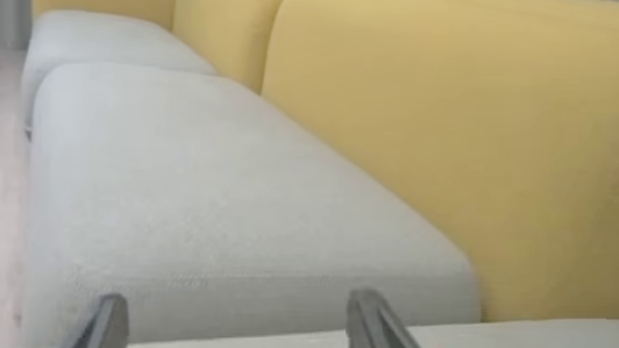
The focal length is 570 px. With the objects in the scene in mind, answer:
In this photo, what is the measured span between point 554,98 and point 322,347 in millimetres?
497

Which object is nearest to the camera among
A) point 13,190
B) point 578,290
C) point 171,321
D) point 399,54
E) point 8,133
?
point 171,321

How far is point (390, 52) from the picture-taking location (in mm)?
1119

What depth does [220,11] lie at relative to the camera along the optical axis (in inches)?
78.75

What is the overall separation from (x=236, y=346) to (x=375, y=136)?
0.740 m

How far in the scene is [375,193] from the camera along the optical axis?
3.013 feet

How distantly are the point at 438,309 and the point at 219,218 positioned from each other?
11.79 inches

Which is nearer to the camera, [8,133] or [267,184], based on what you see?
[267,184]

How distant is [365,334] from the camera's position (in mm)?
92

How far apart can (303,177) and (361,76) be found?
0.388 m

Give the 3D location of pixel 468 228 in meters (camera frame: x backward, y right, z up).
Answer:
(-0.871, 0.232, -0.083)

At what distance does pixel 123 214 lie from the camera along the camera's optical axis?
0.646 metres

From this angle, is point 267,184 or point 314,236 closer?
point 314,236

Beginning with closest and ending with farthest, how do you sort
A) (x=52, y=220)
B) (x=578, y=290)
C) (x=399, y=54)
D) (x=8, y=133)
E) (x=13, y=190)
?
1. (x=52, y=220)
2. (x=578, y=290)
3. (x=399, y=54)
4. (x=13, y=190)
5. (x=8, y=133)

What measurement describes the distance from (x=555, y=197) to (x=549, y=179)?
0.92 inches

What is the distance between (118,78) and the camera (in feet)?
4.238

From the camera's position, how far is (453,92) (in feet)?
3.107

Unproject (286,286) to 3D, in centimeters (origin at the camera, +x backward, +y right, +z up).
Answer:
(-63.4, -2.5, -12.7)

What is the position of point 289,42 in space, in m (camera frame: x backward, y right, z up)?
(-1.545, -0.057, 0.336)

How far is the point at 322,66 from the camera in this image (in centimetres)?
135.5

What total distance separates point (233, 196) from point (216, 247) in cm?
12.2

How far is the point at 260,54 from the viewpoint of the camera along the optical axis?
172.5cm

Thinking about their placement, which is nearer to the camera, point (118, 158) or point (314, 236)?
point (314, 236)
